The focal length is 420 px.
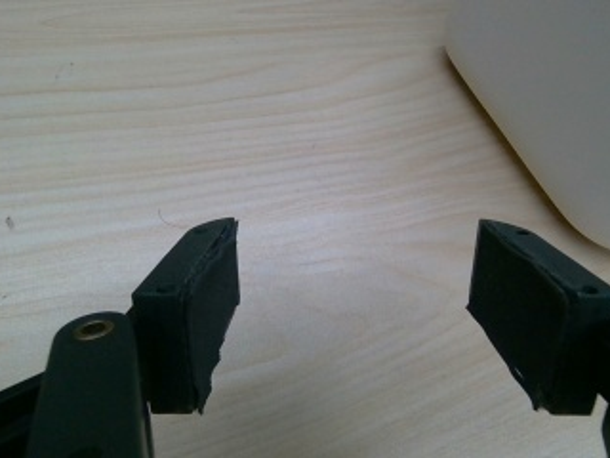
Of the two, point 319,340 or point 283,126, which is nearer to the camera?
point 319,340

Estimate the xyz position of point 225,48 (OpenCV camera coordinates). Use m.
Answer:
(-0.041, -0.094, 0.218)

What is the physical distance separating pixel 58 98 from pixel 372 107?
145 mm

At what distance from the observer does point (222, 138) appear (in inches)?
7.33

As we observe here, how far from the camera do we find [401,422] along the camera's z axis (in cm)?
13.4

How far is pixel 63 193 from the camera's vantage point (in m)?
0.162

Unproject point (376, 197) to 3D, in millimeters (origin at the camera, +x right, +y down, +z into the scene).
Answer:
(31, -14, 180)

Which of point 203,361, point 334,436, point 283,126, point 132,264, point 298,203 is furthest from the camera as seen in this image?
point 283,126

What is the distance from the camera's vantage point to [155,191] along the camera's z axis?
16.8 cm

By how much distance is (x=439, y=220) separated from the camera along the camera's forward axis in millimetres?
179

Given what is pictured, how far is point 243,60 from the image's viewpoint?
21.5cm

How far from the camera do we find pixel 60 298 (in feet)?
0.464

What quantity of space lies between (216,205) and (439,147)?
0.365 ft

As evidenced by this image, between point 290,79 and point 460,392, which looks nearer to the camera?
point 460,392

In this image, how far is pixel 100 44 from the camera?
0.207 m

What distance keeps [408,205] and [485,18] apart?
9.8 centimetres

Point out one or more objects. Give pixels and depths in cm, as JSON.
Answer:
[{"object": "white bin", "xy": [603, 113], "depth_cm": 14.7}]
